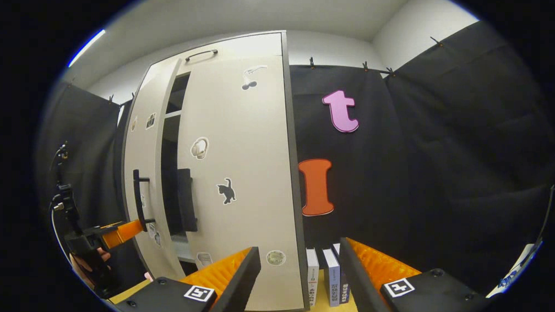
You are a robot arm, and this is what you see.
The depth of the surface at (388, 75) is 94.4 cm.
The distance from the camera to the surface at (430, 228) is 58.9 cm.
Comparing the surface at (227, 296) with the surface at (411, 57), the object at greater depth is the surface at (411, 57).
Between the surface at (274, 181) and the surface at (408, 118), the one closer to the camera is the surface at (274, 181).
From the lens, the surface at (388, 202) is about 79.6 cm away.
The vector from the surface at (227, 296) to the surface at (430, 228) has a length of 103.6 cm.
